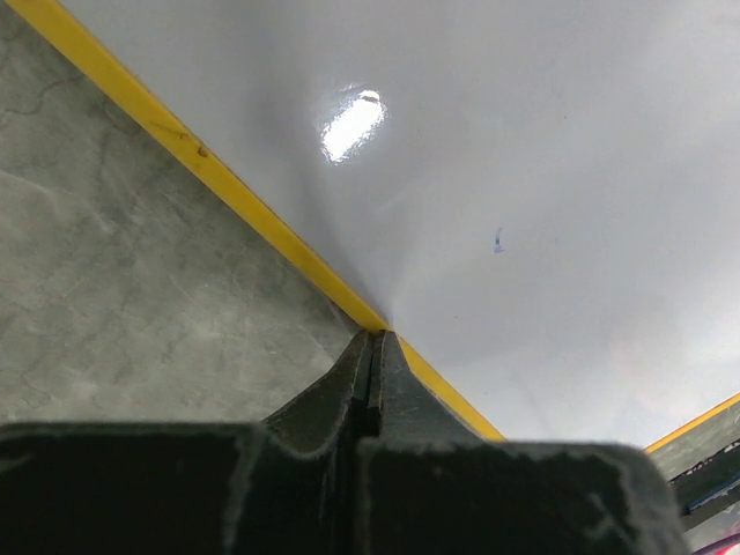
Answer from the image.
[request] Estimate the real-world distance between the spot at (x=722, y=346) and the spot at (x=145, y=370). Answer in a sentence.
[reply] As the crow flies, the spot at (x=722, y=346) to the spot at (x=145, y=370) is 23.4 centimeters.
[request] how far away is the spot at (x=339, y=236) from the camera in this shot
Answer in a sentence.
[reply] The spot at (x=339, y=236) is at a depth of 12.8 centimeters.
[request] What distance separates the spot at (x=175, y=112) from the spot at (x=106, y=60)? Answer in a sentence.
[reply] The spot at (x=106, y=60) lies at a distance from the spot at (x=175, y=112) of about 1.4 centimeters.
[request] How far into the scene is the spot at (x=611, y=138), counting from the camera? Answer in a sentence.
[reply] The depth at the spot at (x=611, y=138) is 13.0 centimeters.
